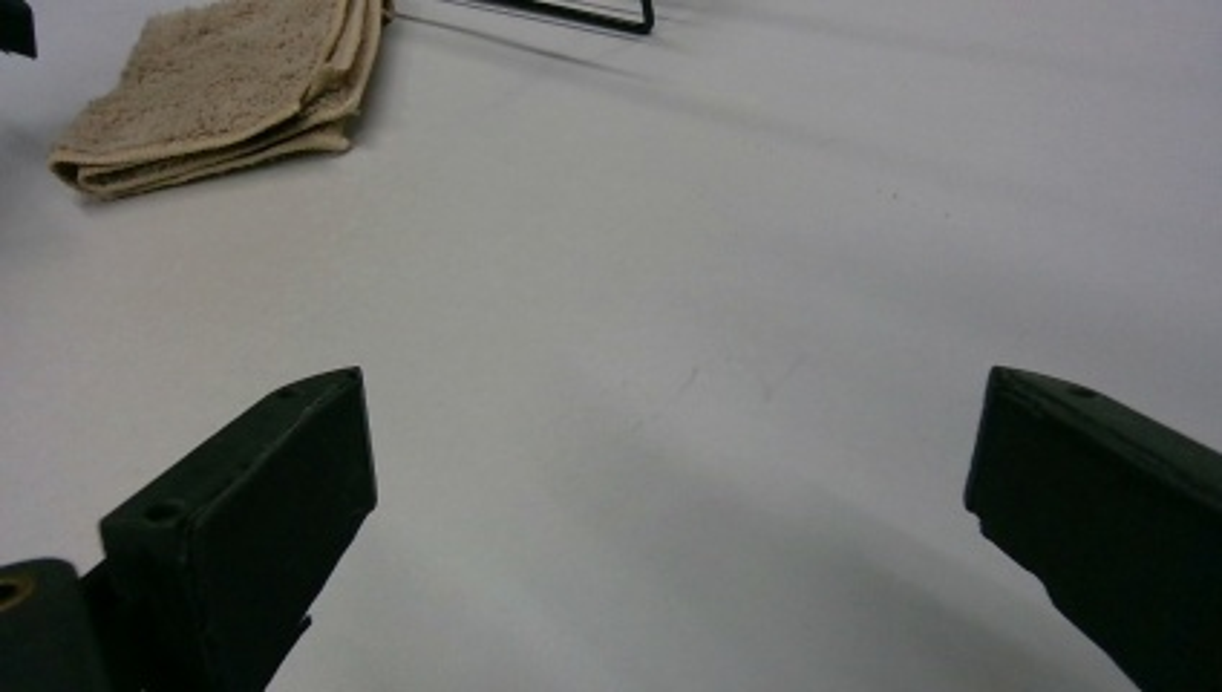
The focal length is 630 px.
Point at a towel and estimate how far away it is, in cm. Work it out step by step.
Position in the image: (232, 87)
Edges: (73, 119), (375, 56)
Size in the image = √((375 − 73)² + (119 − 56)²) = 309 px
Physical size ≈ 14.2 cm
Distance = focal length × physical size / size in the image = 630 × 14.2 / 309 = 29.0 cm
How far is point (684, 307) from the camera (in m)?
0.17
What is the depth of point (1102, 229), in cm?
15.6
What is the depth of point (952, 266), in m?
0.16
